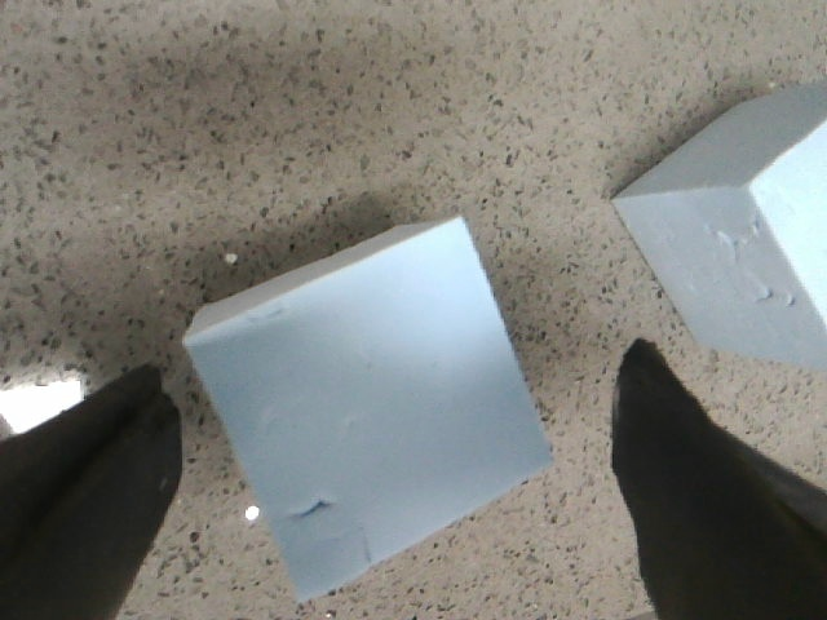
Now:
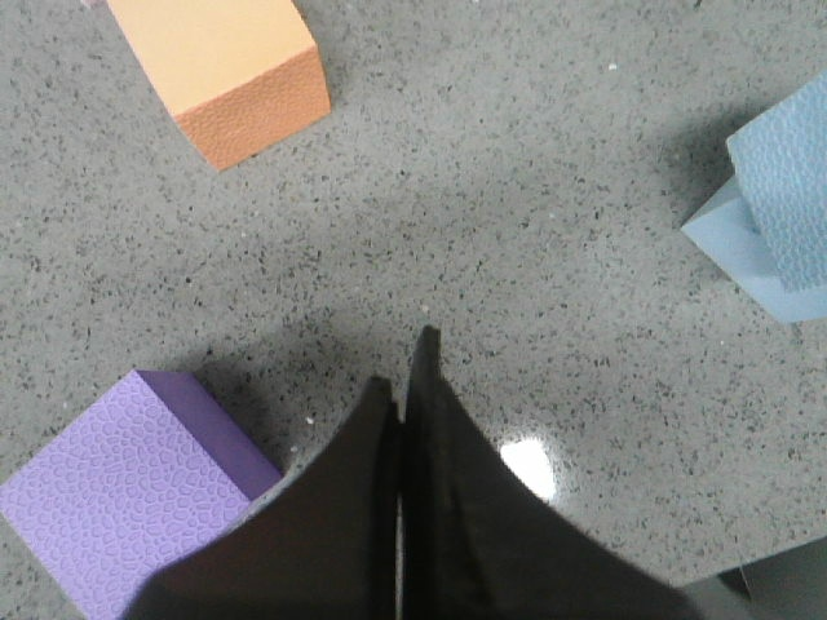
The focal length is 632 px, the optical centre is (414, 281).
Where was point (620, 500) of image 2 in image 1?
[461, 553]
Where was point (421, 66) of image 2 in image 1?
out of view
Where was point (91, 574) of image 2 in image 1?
out of view
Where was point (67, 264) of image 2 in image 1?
out of view
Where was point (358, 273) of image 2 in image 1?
[122, 183]
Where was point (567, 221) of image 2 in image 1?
[467, 161]
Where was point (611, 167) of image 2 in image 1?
[543, 92]
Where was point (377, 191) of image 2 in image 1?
[175, 49]
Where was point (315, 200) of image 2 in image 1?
[58, 41]
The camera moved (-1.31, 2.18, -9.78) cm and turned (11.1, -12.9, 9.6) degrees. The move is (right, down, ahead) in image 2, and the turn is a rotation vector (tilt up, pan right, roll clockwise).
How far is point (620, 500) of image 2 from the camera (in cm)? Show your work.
Same point in image 1: (461, 553)
Lens distortion: small
Without the rotation = (461, 553) rotated by (-11.1, 12.9, -9.6) degrees = (689, 707)
Parallax in y = 707 - 500 = 207 px
Pixels from centre = 707 - 281 = 426 px
Depth = (focal length * move down - pixels from centre * move ahead) / parallax = (632 * 2.18 - 426 * (-9.78)) / 207 = (1377.76 - (-4166.28)) / 207 = 5544.04 / 207 = 26.8 cm
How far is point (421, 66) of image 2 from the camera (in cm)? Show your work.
Same point in image 1: out of view, so can't triangulate
Estimated depth ≈ 29.8 cm
